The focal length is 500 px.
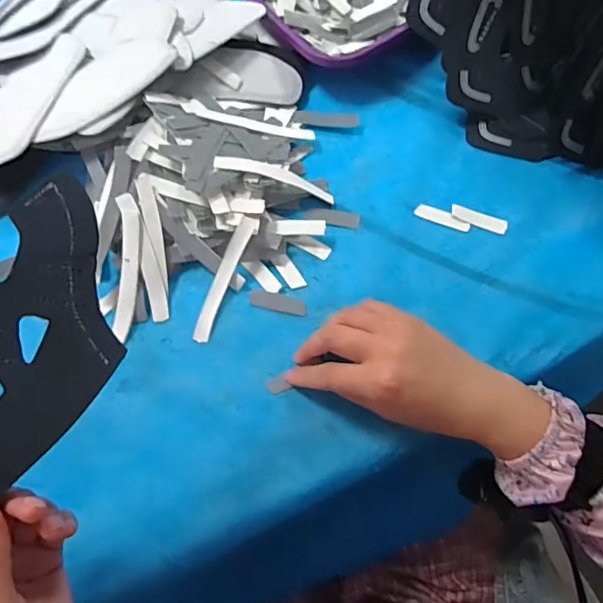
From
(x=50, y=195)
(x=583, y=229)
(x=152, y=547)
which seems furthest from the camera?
(x=583, y=229)

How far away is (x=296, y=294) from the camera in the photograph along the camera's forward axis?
1.317ft

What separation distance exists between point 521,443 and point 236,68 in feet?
1.296

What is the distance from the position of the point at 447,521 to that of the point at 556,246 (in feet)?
0.806

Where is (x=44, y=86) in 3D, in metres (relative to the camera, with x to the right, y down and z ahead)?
(-0.224, -0.188, 0.433)

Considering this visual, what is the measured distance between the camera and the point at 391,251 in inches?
16.20

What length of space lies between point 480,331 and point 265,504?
8.08 inches

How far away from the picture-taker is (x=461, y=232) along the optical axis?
16.41 inches

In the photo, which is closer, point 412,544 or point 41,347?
point 41,347

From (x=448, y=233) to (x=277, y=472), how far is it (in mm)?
237

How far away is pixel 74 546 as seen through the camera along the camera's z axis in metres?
0.327

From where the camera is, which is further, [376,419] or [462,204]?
[462,204]

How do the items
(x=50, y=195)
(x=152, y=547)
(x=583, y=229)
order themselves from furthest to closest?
(x=583, y=229), (x=152, y=547), (x=50, y=195)

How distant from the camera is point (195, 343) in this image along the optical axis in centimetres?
39.2

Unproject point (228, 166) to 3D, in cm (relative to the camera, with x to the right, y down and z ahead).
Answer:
(-6.1, -11.1, 41.0)

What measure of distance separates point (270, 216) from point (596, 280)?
267 mm

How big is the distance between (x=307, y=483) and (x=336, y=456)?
0.089 ft

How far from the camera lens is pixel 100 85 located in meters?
0.432

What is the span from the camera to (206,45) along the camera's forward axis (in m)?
0.451

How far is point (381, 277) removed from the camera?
40.3 cm

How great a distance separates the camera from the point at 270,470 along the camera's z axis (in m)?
0.349

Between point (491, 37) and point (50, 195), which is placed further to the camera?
point (491, 37)

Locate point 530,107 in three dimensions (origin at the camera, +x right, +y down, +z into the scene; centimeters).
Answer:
(20.3, -17.1, 43.8)
